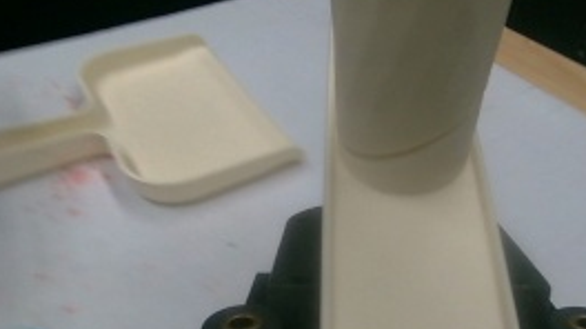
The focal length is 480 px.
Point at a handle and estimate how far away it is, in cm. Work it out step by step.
Position in the image: (5, 156)
Opposite edges: (25, 126), (37, 174)
Span in pixels = sqrt((37 - 25)^2 + (174 - 126)^2) = 49 px
Physical span: about 2.8 cm
Distance = focal length * physical span / span in pixels = 480 * 2.8 / 49 = 27.4 cm
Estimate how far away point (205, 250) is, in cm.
25.8
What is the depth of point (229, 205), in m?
0.28
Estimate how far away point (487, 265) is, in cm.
8.3
